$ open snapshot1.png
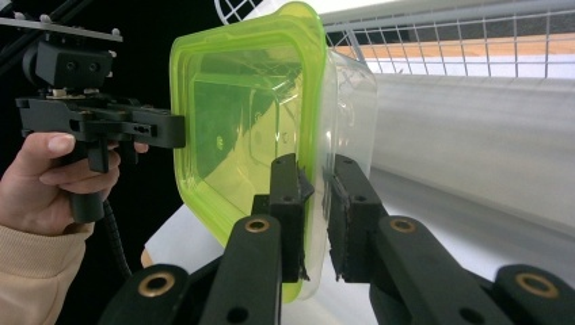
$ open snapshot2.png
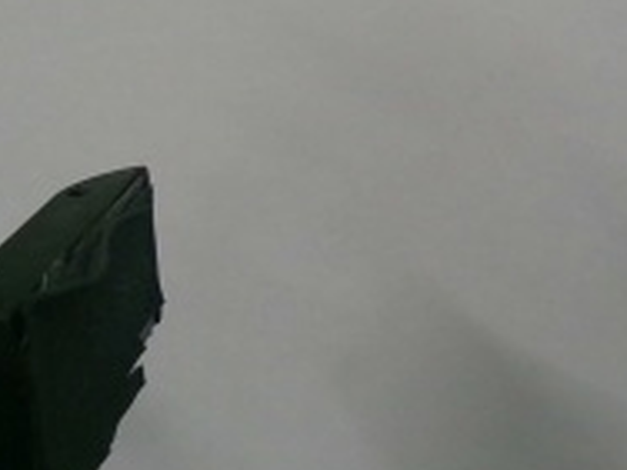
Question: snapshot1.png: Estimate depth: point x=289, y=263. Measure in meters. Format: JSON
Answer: {"result_m": 0.072}

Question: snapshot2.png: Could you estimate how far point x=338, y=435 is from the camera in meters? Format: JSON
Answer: {"result_m": 0.134}

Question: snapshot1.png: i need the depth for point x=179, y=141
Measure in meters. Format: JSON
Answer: {"result_m": 0.227}

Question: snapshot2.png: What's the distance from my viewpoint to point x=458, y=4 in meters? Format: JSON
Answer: {"result_m": 0.183}

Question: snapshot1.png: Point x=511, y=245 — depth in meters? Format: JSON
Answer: {"result_m": 0.237}

